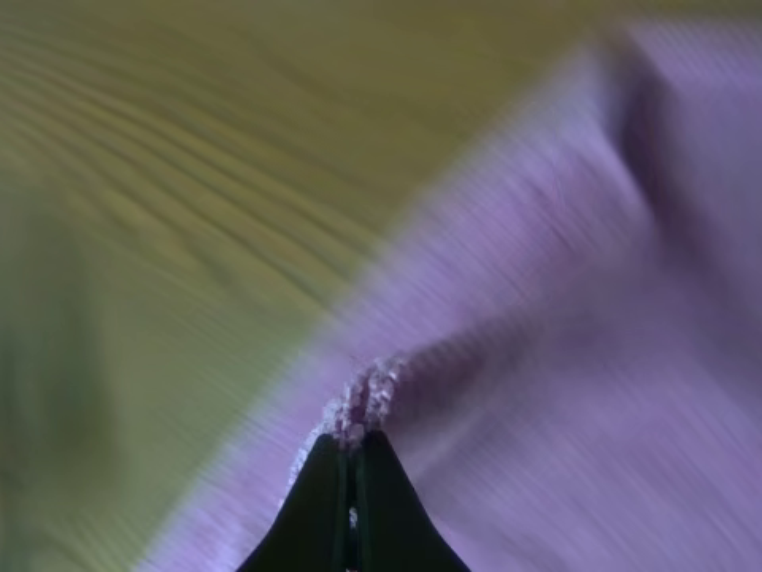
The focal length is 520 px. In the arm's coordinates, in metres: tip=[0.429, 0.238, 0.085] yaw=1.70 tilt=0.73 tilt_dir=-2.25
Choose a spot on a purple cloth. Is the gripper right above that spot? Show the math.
Purple cloth: pixel (608, 294)
Where the gripper would land: (489, 405)
Error right in the picture ~ 0.037 m
Error up in the picture ~ 0.038 m
Picture right, in the arm's axes = (cos(yaw), sin(yaw)) = (cos(1.70), sin(1.70)) = (-0.129, 0.992)
Picture up, in the arm's axes = (-sin(yaw), cos(yaw)) = (-0.992, -0.129)
Move = error right * picture right + error up * picture up = 0.037 * (-0.129, 0.992) + 0.038 * (-0.992, -0.129) = (-0.042, 0.032) m
Goal = tip + move = (0.429, 0.238) + (-0.042, 0.032) = (0.387, 0.270) m
Distance to move = sqrt((-0.042)**2 + 0.032**2) = 0.053 m
Lined up (within 0.02 m)? 0.053 >= 0.02, so no
